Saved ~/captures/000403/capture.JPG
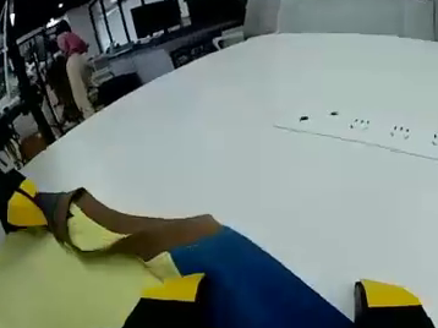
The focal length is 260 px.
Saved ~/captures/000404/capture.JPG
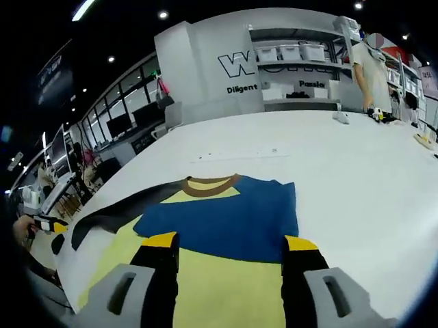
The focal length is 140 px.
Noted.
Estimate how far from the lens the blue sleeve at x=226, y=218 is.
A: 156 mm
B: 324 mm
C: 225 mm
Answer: C
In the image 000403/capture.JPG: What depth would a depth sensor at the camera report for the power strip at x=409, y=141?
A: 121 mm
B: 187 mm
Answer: B
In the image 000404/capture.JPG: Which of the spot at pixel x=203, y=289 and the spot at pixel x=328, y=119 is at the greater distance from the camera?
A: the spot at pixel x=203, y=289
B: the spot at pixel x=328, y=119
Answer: B
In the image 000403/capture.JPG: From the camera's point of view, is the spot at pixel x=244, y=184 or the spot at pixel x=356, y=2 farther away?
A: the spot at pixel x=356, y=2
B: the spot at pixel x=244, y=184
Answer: A
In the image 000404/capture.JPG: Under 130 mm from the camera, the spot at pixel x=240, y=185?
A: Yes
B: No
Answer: B
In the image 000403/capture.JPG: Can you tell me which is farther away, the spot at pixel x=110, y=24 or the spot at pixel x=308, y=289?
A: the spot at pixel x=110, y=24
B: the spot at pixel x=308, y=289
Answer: A
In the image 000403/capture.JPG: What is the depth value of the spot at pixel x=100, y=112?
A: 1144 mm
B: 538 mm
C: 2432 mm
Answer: B
